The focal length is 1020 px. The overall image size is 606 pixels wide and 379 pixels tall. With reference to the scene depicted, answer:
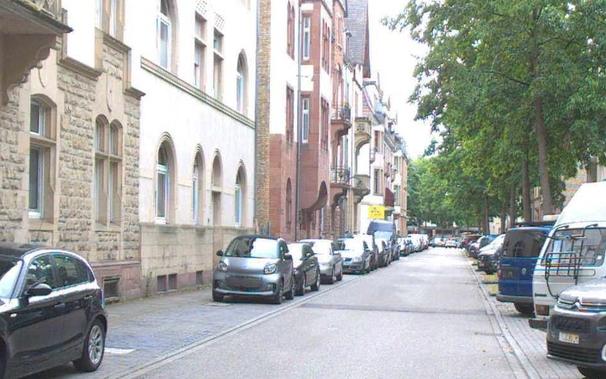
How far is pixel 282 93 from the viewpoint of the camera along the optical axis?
4347 centimetres

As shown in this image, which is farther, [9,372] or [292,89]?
[292,89]

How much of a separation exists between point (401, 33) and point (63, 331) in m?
23.2

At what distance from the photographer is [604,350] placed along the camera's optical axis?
10915mm

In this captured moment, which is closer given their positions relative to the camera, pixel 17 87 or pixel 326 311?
pixel 17 87

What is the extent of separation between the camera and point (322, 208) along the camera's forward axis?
50788 mm

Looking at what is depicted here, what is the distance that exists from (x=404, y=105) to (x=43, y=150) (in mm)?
13744

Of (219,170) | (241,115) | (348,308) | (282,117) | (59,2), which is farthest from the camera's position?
(282,117)

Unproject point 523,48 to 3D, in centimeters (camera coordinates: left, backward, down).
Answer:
(-718, -3334, -438)

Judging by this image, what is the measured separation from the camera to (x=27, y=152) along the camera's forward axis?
56.4ft

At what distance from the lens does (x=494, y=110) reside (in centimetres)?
3183

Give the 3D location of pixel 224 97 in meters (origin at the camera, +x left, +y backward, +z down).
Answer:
(2.46, -32.55, -2.75)

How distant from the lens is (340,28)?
61.1 meters

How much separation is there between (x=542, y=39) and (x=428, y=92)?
30.3 ft

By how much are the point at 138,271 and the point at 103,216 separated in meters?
2.19

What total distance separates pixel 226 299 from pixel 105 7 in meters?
7.44

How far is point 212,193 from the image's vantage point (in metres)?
31.0

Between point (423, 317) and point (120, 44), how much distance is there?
8.56m

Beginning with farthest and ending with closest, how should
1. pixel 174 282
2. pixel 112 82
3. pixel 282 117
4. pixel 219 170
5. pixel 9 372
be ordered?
pixel 282 117 > pixel 219 170 > pixel 174 282 > pixel 112 82 > pixel 9 372

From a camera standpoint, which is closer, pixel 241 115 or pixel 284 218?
pixel 241 115

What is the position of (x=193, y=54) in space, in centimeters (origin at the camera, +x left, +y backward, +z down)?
(302, -2877, -356)

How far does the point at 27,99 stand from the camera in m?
17.2

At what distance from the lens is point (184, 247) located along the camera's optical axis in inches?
1089
